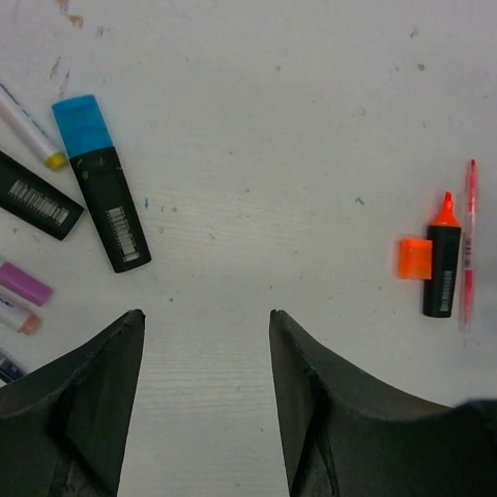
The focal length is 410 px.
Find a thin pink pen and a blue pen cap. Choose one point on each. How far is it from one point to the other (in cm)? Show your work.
Thin pink pen: pixel (472, 173), depth ≈ 33.4 cm
Blue pen cap: pixel (79, 118), depth ≈ 23.0 cm
Difference in the image plane ≈ 28.8 cm
Depth difference = 33.4 - 23.0 = 10.4 cm
Distance = sqrt(difference in the image plane^2 + depth difference^2) = sqrt(28.8^2 + 10.4^2) = 30.6 cm
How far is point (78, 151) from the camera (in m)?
0.230
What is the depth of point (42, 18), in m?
0.237
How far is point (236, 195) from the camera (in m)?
0.275
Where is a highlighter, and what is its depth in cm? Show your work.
Location: (442, 228)
Edge pixels: (438, 317), (446, 194)
Size in pixels = sqrt((446 - 438)^2 + (317 - 194)^2) = 123 px
Real size ≈ 9.8 cm
Depth = focal length * real size / size in pixels = 410 * 9.8 / 123 = 32.7 cm
